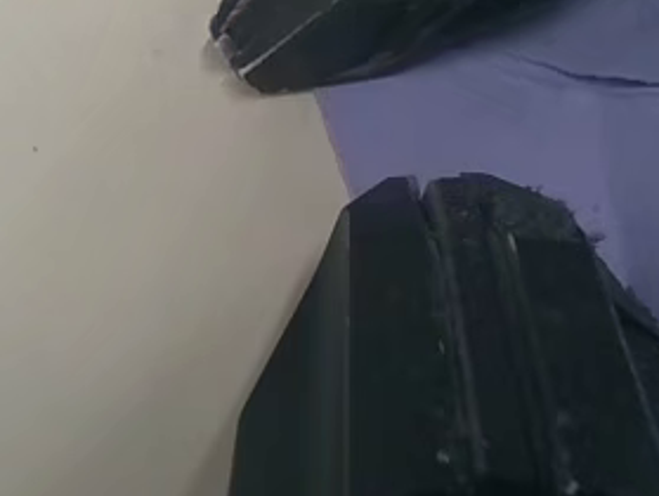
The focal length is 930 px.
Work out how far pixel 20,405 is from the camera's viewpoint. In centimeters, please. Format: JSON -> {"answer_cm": 9.0}
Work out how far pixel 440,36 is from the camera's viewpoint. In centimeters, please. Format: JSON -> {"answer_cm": 10.3}
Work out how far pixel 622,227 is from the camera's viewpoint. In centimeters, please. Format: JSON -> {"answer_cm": 9.6}
